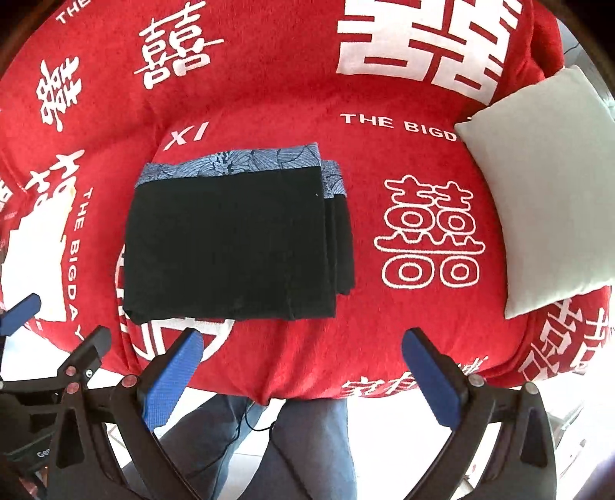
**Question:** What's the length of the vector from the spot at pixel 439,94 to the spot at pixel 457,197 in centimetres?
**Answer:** approx 21.4 centimeters

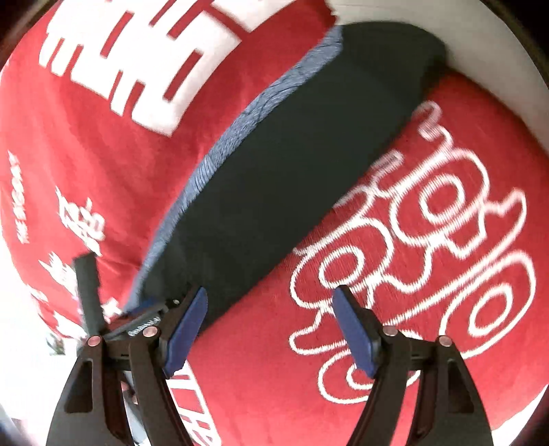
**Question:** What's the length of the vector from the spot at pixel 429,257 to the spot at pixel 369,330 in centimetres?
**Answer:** approx 6.2 centimeters

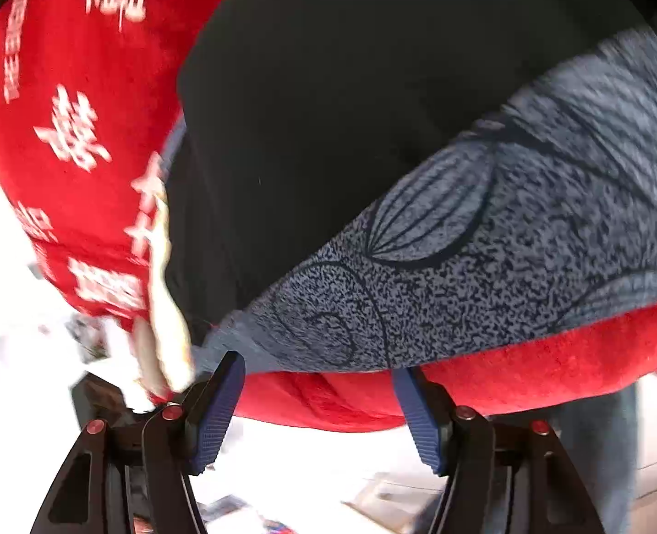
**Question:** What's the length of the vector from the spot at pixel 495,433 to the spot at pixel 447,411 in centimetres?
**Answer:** approx 1.8 centimeters

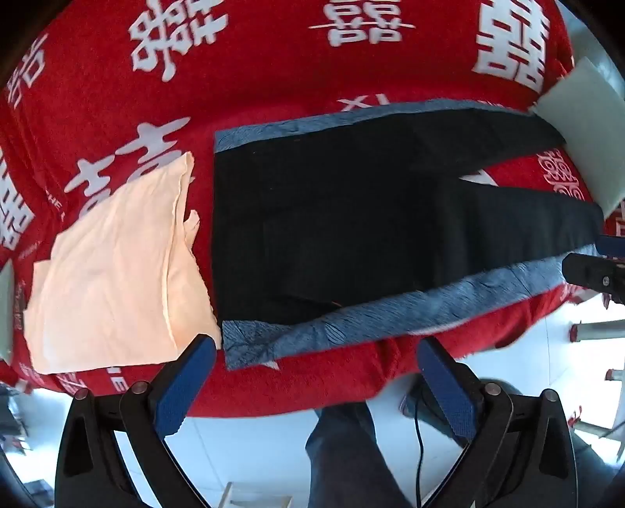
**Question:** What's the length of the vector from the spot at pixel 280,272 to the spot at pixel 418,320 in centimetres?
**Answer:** approx 15.2 centimeters

